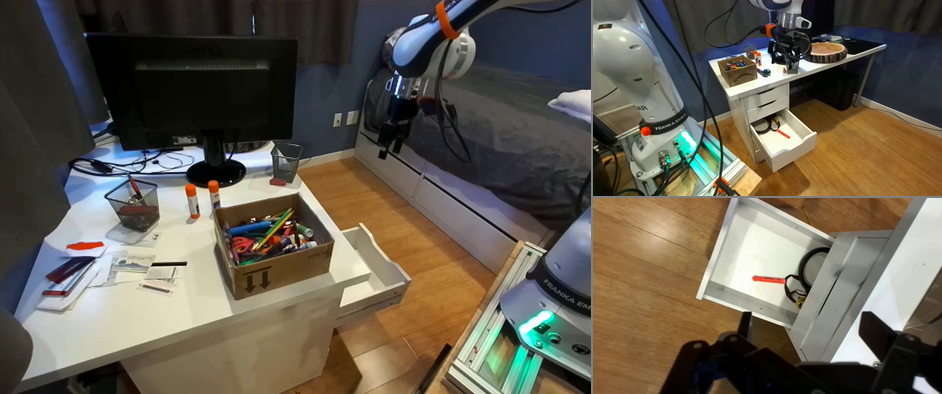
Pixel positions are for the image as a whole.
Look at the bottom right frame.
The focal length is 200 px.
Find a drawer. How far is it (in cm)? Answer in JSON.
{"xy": [756, 257], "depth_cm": 70.4}
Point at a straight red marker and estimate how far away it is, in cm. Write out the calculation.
Location: (768, 279)
Edges: (752, 278), (785, 281)
Size in the image = sqrt((785 - 752)**2 + (281 - 278)**2) = 33 px
Actual size ~ 12.2 cm
Distance = focal length * actual size / size in the image = 200 * 12.2 / 33 = 73.9 cm
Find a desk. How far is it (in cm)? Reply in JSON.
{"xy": [898, 296], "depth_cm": 36.5}
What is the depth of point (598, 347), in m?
1.064
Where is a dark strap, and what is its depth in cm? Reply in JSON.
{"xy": [787, 292], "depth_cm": 74.5}
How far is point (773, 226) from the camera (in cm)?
67.9
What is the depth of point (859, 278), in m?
0.418
